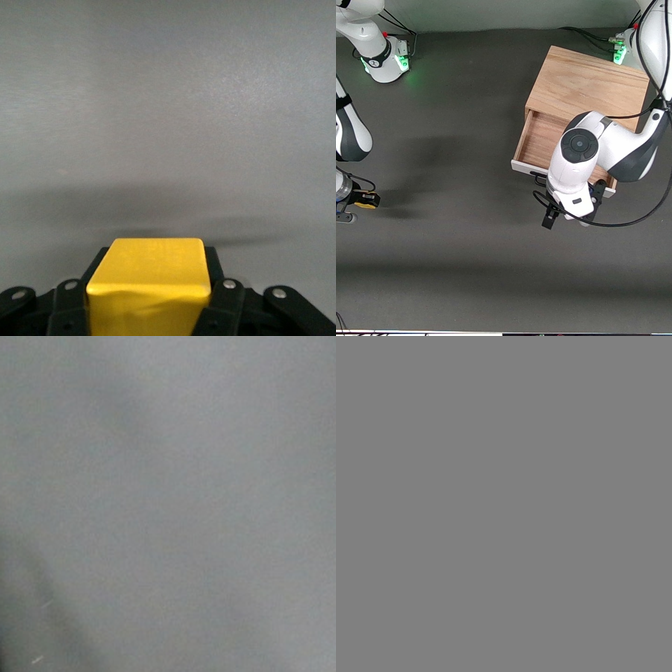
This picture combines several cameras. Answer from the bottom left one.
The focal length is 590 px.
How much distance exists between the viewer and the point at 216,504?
1.107 feet

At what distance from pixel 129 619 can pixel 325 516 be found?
5.02 inches

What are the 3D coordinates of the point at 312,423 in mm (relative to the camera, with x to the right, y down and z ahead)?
(82, -46, 330)

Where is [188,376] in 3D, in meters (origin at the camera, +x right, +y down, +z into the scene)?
(0.012, -0.071, 0.332)

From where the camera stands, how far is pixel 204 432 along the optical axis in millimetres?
334

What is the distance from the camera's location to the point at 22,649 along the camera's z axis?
1.152 ft

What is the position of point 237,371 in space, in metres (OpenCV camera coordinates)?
(0.039, -0.074, 0.330)

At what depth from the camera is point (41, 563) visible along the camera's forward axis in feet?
1.135

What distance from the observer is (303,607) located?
1.116 ft

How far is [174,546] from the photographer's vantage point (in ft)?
1.119

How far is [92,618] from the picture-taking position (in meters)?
0.347

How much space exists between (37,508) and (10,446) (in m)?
0.036

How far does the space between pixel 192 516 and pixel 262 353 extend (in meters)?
0.100

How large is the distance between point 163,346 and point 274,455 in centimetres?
8.5

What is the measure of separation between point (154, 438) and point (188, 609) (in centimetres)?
9.9

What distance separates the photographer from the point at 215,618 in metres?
0.344

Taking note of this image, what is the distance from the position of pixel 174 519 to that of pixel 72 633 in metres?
0.086

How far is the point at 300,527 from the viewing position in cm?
33.6
